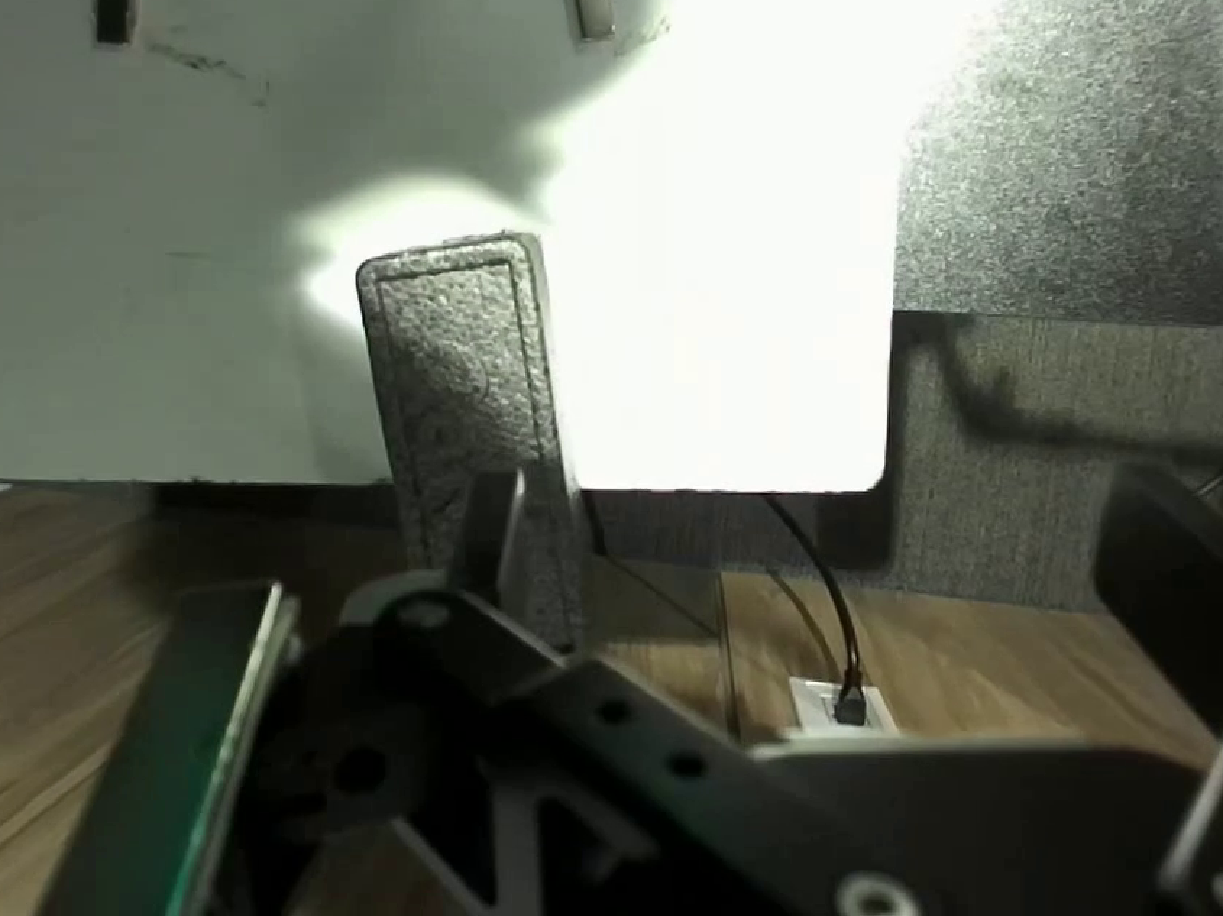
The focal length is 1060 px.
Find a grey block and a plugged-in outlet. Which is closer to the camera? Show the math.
Grey block: pixel (450, 298), depth ≈ 30.1 cm
Plugged-in outlet: pixel (811, 693), depth ≈ 96.9 cm
Comparison: 30.1 < 96.9
Closer to the camera: grey block
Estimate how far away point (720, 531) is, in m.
1.340
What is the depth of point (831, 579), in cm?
128.9
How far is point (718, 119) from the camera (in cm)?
30.8
